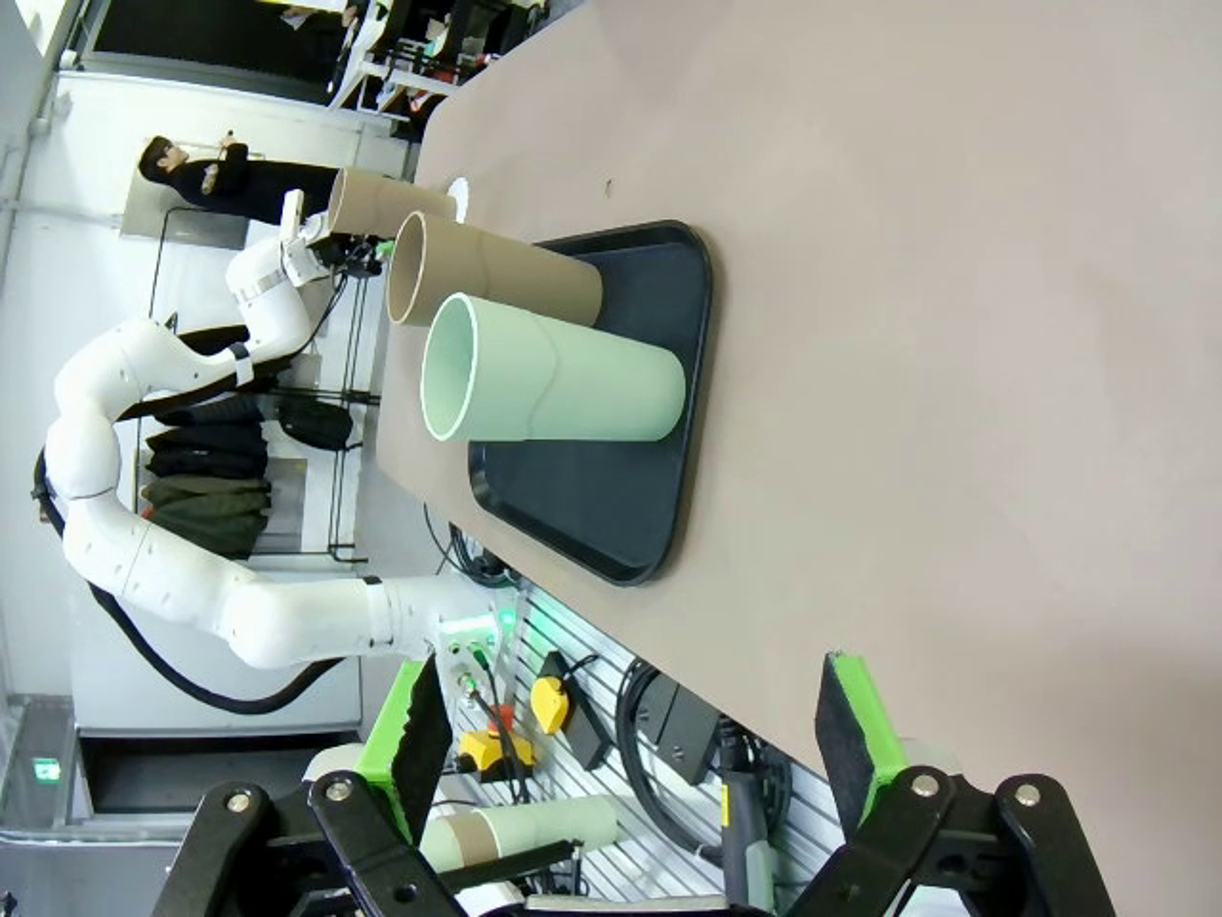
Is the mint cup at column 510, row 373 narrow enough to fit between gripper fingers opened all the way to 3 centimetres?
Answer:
No
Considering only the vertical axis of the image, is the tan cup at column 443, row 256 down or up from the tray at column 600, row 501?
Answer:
Up
